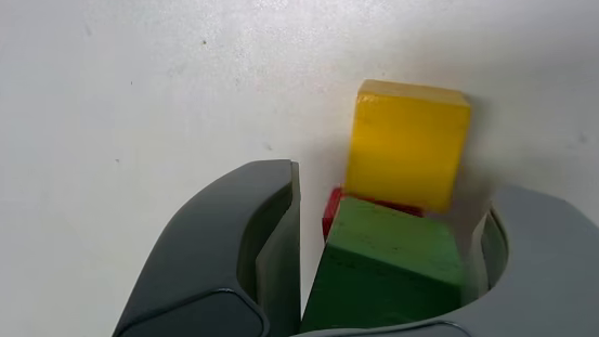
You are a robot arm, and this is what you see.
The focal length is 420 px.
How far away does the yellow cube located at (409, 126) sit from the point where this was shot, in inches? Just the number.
5.7
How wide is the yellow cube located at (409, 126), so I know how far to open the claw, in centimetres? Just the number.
3.8
